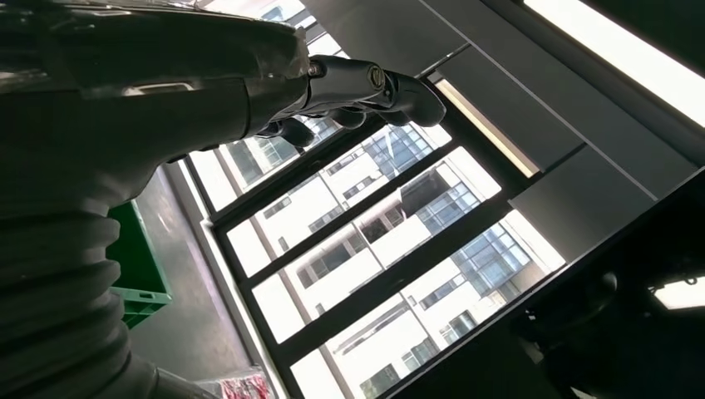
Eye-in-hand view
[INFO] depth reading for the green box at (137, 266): 52.1 cm
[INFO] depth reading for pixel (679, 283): 30.3 cm
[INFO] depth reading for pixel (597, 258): 32.3 cm
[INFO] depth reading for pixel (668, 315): 29.6 cm
